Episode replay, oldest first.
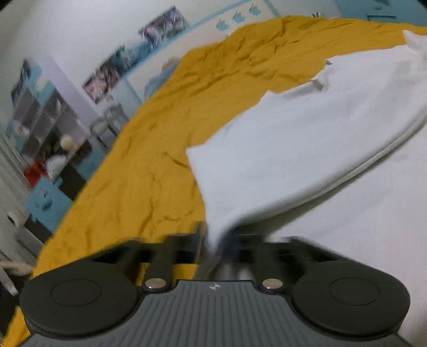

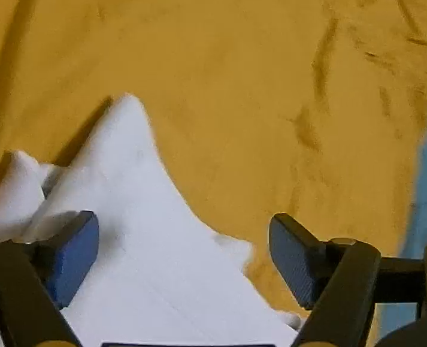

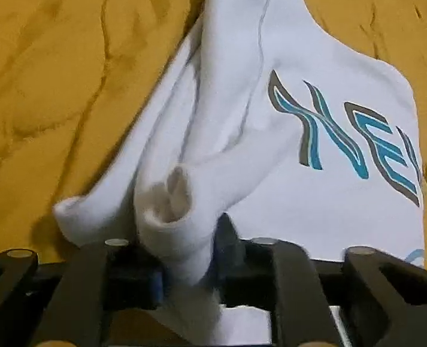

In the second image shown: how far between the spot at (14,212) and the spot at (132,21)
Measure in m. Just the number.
0.11
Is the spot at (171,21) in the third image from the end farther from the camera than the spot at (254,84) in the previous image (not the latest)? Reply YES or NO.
YES
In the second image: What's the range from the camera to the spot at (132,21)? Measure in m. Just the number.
0.21
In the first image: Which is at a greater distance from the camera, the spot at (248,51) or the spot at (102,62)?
spot at (102,62)
